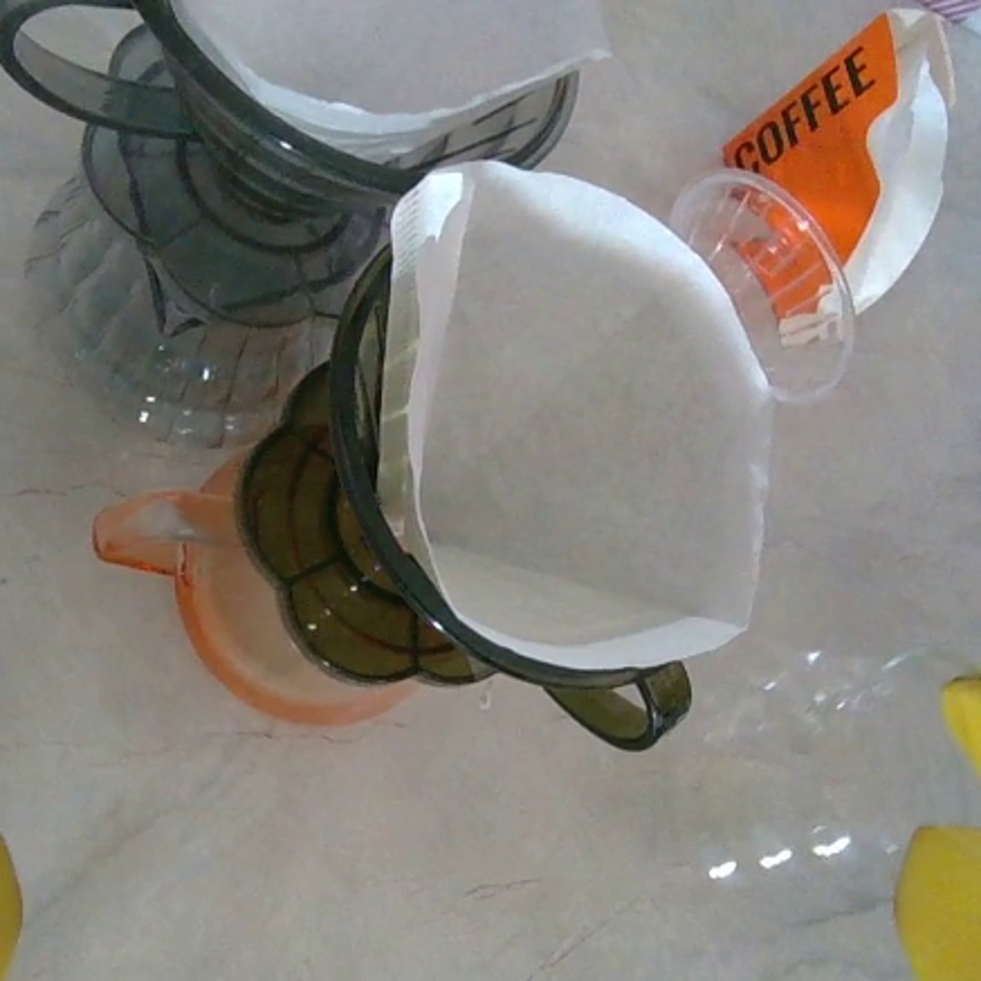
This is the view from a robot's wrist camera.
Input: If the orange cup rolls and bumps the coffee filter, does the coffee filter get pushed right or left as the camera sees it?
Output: right
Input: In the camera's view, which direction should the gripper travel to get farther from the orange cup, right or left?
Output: right
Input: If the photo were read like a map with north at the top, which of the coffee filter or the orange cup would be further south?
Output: the orange cup
